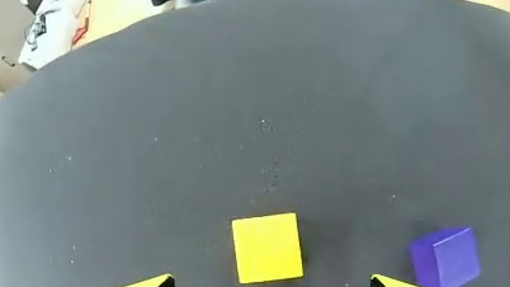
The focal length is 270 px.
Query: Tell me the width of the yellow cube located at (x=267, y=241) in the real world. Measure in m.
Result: About 0.029 metres.
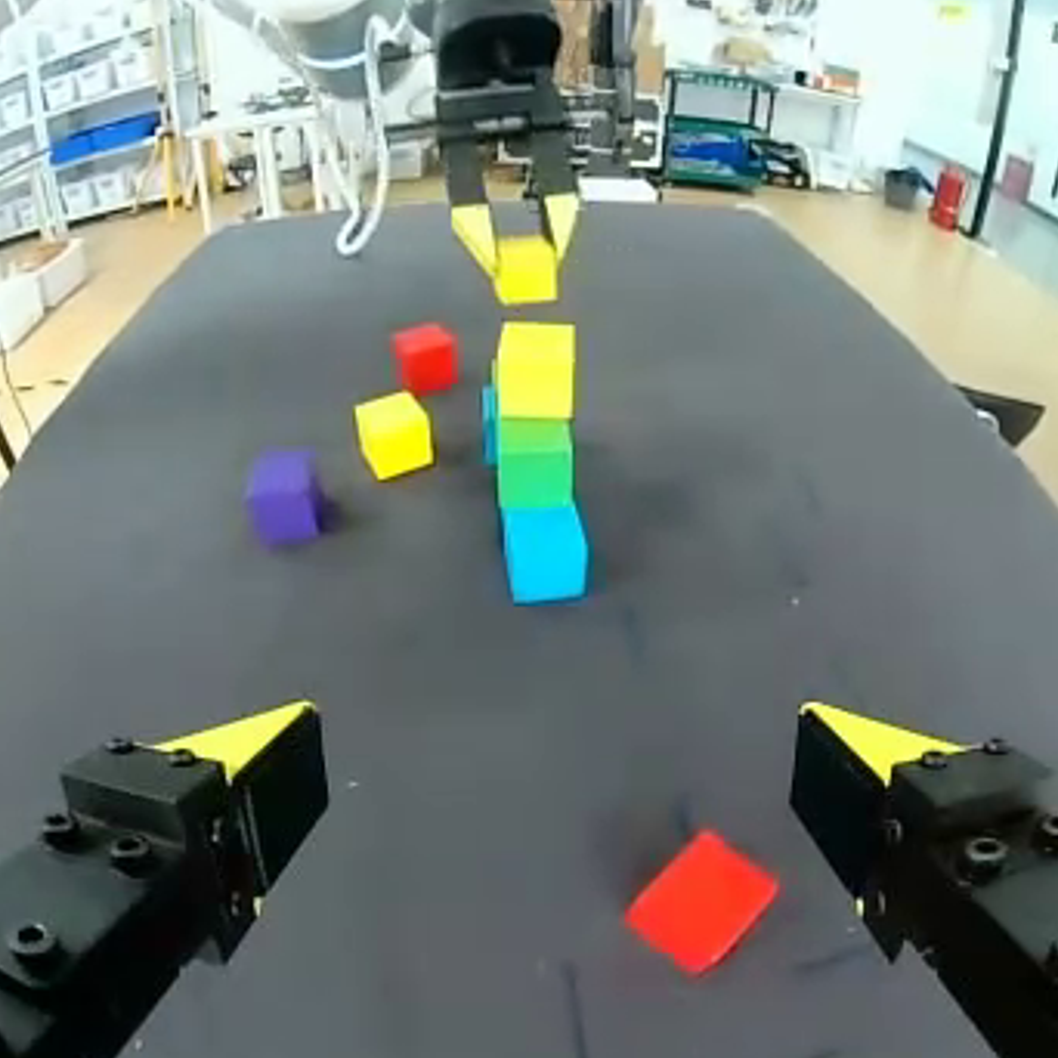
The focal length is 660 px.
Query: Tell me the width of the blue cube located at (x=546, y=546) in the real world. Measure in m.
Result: About 0.032 metres.
